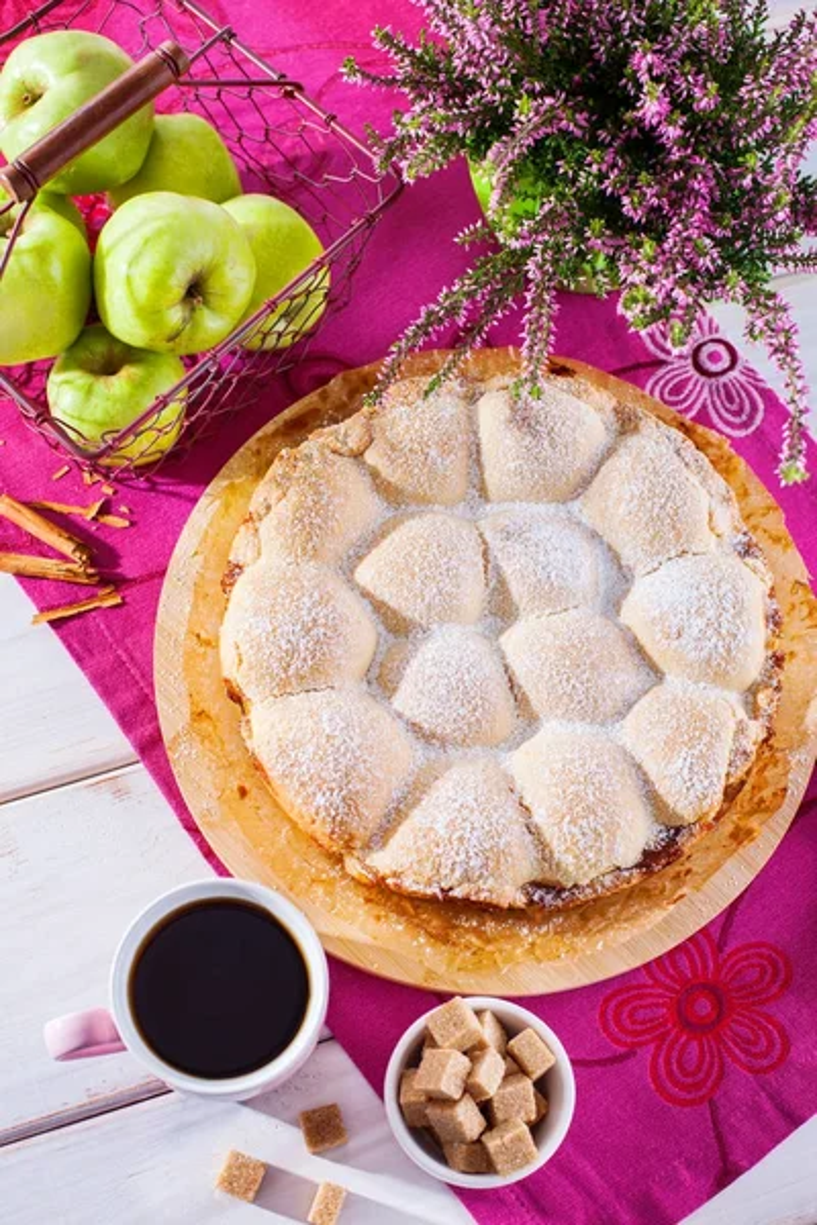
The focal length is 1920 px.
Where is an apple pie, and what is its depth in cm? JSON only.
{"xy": [499, 640], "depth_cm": 88.7}
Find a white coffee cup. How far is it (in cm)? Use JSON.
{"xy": [127, 1030], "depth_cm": 80.7}
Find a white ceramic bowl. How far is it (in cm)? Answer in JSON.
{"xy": [542, 1130], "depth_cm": 83.2}
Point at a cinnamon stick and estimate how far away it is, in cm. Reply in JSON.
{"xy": [80, 607], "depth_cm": 92.1}
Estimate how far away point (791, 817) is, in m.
0.884
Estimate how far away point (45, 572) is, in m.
0.922
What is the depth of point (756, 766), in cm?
89.0
